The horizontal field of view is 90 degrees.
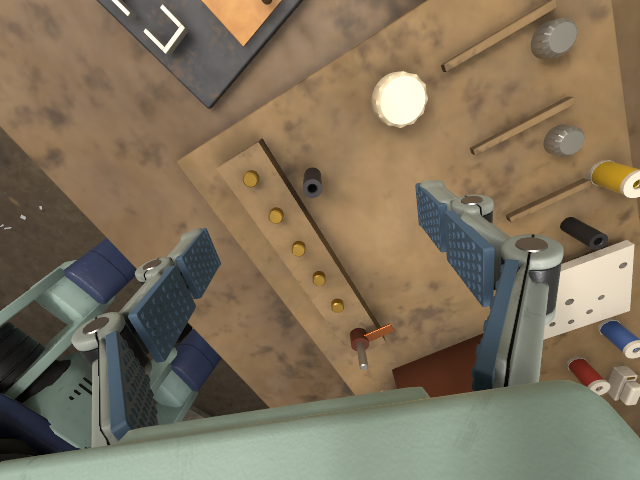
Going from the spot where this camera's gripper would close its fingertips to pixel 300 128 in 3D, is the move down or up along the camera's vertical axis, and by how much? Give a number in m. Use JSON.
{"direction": "up", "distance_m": 0.086}

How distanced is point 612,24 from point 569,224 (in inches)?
6.07

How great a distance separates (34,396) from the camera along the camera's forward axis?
1.475 feet

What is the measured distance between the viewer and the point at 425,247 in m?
0.311

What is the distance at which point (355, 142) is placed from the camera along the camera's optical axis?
0.266 metres

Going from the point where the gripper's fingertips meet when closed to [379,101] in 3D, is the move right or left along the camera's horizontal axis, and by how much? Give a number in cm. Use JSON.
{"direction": "right", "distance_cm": 4.7}

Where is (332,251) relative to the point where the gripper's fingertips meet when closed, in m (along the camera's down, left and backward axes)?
(0.014, -0.016, -0.136)

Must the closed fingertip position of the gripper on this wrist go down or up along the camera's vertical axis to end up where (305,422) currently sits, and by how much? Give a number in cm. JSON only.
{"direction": "down", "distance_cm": 2.9}

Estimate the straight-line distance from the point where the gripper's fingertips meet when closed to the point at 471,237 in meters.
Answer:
0.082

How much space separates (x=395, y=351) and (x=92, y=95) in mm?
380

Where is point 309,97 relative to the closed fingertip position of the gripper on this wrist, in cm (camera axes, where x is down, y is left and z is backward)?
(-10.7, 0.4, -8.0)

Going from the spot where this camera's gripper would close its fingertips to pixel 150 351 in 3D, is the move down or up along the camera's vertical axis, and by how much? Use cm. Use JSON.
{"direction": "down", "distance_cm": 4.5}

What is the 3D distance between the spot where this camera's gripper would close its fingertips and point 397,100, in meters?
0.129

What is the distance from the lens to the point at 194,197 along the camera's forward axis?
0.974 ft

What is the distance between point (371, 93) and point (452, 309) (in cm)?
23.4

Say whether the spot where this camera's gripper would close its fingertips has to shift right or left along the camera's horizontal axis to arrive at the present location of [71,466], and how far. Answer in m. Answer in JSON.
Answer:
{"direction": "left", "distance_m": 0.032}

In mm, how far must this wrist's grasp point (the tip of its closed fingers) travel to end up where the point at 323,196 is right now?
121

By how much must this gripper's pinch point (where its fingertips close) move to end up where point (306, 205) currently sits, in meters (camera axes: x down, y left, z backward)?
(-0.028, 0.008, -0.119)

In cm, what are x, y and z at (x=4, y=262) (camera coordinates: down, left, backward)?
(9.1, 127.2, -130.1)

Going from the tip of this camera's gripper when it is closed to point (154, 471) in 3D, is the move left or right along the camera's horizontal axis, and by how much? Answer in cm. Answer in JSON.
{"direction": "left", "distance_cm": 1.8}
